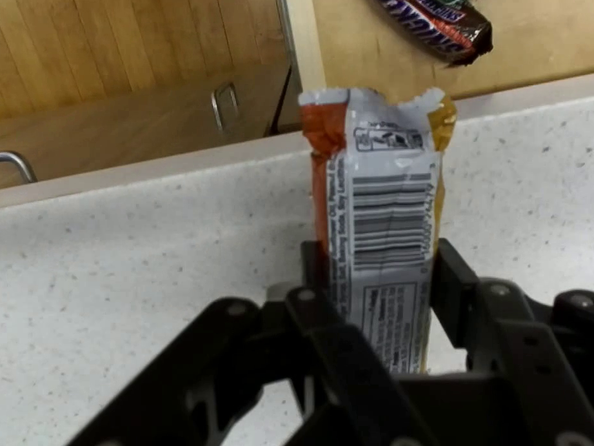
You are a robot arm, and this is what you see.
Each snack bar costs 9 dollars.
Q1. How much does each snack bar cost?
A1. Each snack bar costs 9 dollars.

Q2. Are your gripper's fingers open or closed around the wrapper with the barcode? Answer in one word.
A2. Closed

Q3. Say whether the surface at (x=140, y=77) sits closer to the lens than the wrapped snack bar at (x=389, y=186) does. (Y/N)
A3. N

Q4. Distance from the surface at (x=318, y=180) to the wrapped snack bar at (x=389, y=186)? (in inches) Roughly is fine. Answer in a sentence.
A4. The wrapped snack bar at (x=389, y=186) and the surface at (x=318, y=180) sit about 1 inch from each other.

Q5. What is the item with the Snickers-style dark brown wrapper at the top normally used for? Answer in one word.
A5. Eating

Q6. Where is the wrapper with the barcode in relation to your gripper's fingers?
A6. Between the gripper's fingers

